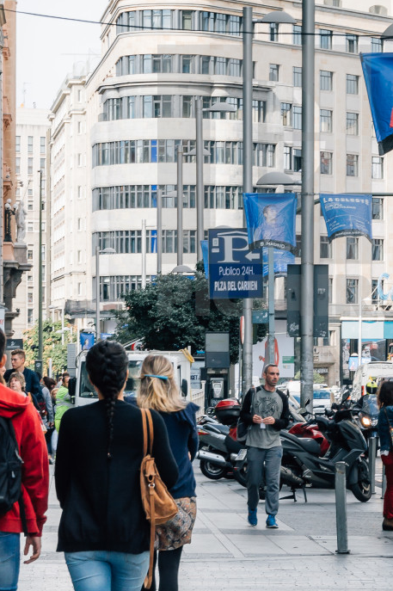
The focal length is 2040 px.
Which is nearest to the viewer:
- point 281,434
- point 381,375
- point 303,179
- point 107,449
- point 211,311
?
point 107,449

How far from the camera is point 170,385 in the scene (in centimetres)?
1203

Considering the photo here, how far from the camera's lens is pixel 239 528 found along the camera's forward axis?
23.3m

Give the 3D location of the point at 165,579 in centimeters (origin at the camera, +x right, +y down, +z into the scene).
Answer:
(-18, 169, 1234)

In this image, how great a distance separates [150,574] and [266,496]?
1099 cm

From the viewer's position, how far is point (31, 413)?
994 centimetres

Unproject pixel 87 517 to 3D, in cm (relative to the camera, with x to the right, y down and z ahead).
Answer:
(-50, 102, 957)

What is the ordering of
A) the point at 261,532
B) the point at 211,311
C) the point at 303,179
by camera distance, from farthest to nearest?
1. the point at 211,311
2. the point at 303,179
3. the point at 261,532

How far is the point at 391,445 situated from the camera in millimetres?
24758

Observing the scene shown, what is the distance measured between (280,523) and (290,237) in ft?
51.9

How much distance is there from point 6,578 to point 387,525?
13284mm

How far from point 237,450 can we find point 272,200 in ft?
26.1

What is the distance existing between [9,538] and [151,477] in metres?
0.76

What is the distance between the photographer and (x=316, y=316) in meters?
37.4

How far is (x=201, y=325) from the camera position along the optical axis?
7315 centimetres

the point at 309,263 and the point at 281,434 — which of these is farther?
the point at 309,263

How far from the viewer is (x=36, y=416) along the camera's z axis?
1016 centimetres

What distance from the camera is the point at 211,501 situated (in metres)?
28.8

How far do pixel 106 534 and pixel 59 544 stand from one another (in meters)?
0.27

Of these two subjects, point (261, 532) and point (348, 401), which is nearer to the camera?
point (261, 532)

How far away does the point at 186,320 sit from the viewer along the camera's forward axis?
72777 mm

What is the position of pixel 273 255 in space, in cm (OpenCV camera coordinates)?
(155, -82, 4138)
